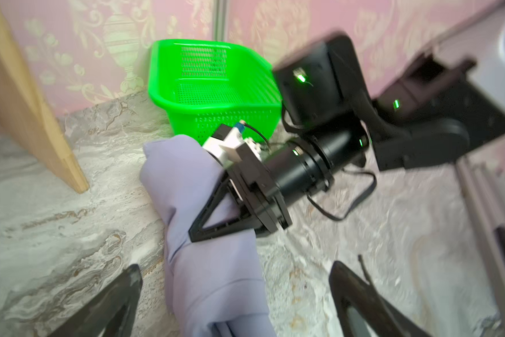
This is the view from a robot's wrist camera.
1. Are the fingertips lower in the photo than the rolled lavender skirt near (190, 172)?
Yes
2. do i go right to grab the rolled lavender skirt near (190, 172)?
No
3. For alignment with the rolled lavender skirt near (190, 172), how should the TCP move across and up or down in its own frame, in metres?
0.052 meters to the left, then 0.020 meters down
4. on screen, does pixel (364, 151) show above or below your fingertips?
Above
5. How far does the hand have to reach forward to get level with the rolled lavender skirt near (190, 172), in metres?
0.127 meters
